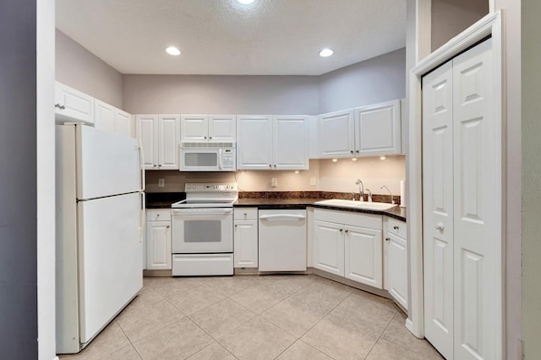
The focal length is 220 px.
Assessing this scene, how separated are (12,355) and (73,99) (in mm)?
1982

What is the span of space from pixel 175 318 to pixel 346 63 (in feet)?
11.1

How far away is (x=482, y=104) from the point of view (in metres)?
1.17

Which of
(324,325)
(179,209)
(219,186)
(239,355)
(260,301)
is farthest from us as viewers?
(219,186)

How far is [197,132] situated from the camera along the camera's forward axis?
3.01 metres

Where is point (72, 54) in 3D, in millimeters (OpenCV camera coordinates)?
(-2097, -1328, 2338)

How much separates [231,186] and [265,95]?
56.8 inches

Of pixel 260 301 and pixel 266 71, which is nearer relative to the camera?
pixel 260 301

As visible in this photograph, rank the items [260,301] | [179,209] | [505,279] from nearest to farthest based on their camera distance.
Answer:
[505,279], [260,301], [179,209]

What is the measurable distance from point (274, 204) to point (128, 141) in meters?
1.65

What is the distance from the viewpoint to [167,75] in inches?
127

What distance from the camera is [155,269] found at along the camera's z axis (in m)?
2.71

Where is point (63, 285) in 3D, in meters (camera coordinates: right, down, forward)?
(-1.46, 0.74, 1.60)

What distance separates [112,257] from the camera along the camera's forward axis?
1863mm

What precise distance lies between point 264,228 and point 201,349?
52.4 inches

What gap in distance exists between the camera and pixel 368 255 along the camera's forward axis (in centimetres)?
226

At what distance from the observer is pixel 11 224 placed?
4.24 ft

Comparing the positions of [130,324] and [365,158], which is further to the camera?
[365,158]

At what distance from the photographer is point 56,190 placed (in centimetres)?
157

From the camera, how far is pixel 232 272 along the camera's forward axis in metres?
2.71

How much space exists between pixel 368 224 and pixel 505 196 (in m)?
1.25

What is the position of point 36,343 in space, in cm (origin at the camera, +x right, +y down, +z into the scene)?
(-137, 95, 134)

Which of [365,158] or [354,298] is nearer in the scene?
[354,298]
